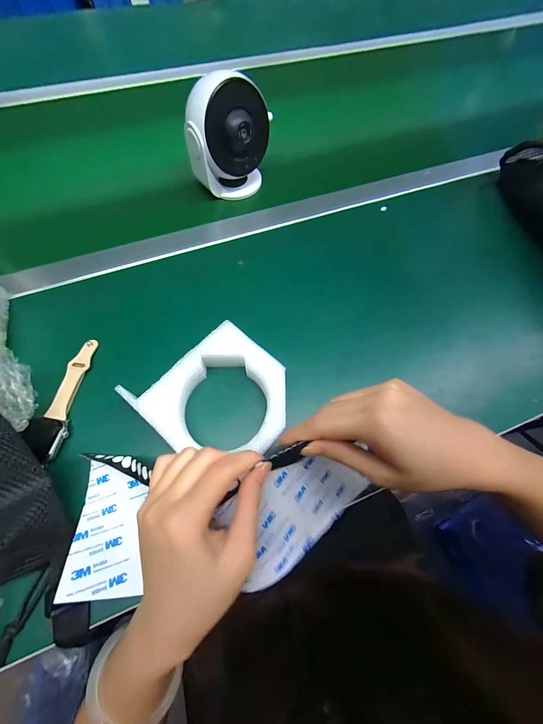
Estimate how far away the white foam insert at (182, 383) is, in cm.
26.9
